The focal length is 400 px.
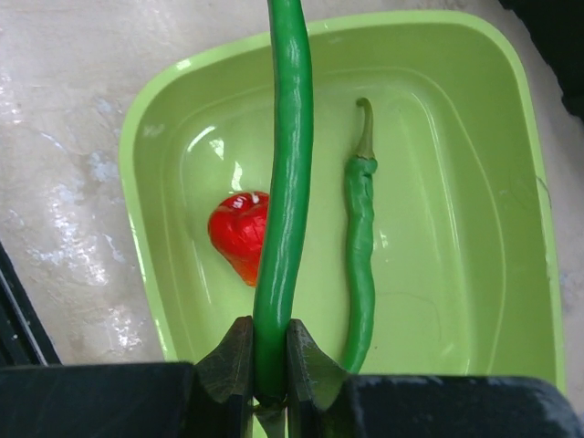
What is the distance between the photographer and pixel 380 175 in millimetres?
341

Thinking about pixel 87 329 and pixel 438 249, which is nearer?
pixel 87 329

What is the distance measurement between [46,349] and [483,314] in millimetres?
370

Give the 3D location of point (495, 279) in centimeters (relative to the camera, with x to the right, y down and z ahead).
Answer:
(17.7, 5.3, 34.9)

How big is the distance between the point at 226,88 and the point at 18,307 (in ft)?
0.729

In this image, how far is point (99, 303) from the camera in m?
0.299

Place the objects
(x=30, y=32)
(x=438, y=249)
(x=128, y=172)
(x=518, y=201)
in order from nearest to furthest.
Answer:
(x=128, y=172)
(x=30, y=32)
(x=518, y=201)
(x=438, y=249)

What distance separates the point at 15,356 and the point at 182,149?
19.8cm

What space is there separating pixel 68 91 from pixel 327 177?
8.06 inches

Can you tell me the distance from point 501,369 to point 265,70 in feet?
1.075

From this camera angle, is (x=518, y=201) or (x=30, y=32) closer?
(x=30, y=32)

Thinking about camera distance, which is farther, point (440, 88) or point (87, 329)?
point (440, 88)

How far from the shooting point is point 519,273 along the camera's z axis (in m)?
0.325

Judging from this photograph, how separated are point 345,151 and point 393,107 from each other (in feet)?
0.186

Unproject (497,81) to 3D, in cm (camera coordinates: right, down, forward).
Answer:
(14.6, -9.7, 28.5)

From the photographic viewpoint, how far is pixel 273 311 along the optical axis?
0.382 feet

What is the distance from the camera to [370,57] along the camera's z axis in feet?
0.973

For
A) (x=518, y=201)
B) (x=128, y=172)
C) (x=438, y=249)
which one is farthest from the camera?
(x=438, y=249)

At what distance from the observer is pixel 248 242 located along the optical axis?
262mm

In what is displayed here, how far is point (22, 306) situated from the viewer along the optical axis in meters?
0.285

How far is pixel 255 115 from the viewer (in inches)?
12.20

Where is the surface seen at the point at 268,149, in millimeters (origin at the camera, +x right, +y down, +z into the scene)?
(-19, -55, 315)

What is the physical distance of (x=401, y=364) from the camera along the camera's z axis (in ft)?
1.199
